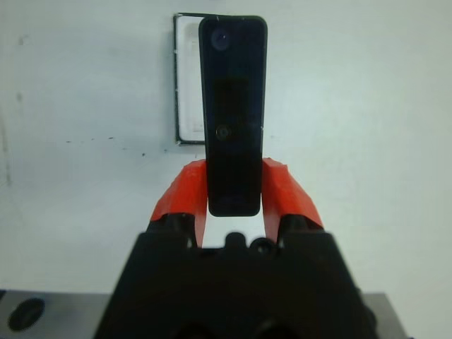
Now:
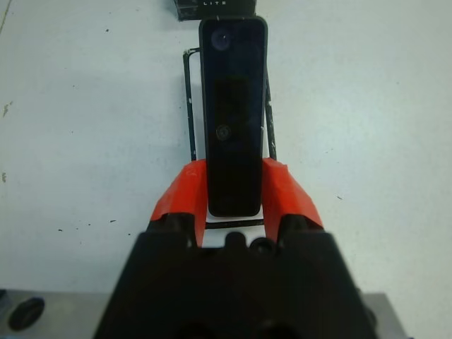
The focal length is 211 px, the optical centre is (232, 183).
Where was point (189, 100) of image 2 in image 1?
[174, 50]
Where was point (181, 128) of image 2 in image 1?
[166, 72]
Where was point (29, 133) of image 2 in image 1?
[41, 62]
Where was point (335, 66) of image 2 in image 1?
[284, 39]
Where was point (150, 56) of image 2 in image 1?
[144, 10]
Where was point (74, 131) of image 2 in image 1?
[80, 64]
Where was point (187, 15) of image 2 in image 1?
out of view
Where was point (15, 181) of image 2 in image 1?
[29, 100]
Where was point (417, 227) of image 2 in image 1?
[322, 161]
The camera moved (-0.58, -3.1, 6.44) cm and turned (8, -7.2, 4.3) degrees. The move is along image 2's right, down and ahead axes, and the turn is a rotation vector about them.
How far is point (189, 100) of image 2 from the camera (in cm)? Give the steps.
Same point in image 1: (174, 50)
Lens distortion: small
With the camera's turn undone = (174, 50) rotated by (-8, 7.2, -4.3) degrees = (197, 94)
Shift in x = 197 - 189 = 8 px, too small to triangulate
Estimated depth: about 12.8 cm
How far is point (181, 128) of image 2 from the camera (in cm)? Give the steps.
Same point in image 1: (166, 72)
Lens distortion: small
With the camera's turn undone = (166, 72) rotated by (-8, 7.2, -4.3) degrees = (191, 114)
Shift in y = 114 - 128 = -14 px
Pixels from centre = 114 - 183 = -69 px
Depth = (focal length * move down - pixels from centre * move ahead) / shift = (211 * (-3.1) - (-69) * 6.44) / (-14) = (-654.1 - (-444.36)) / (-14) = -209.74 / (-14) = 15.0 cm
